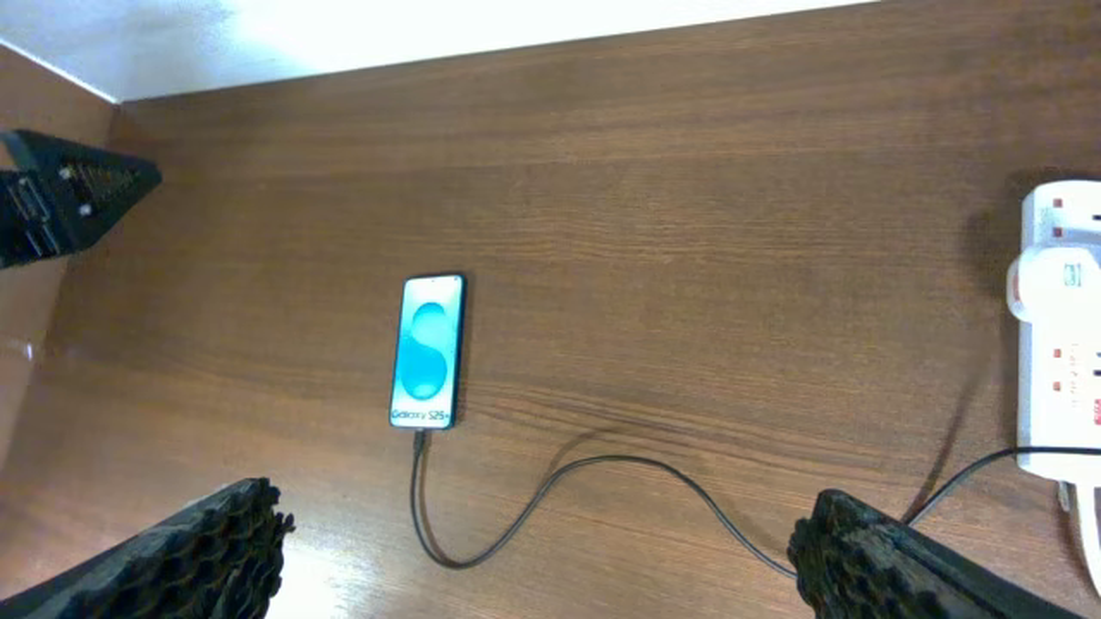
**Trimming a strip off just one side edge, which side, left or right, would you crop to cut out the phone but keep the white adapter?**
left

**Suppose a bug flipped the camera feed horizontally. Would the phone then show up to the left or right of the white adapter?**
right

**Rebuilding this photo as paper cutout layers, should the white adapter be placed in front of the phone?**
yes

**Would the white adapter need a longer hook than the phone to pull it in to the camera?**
no

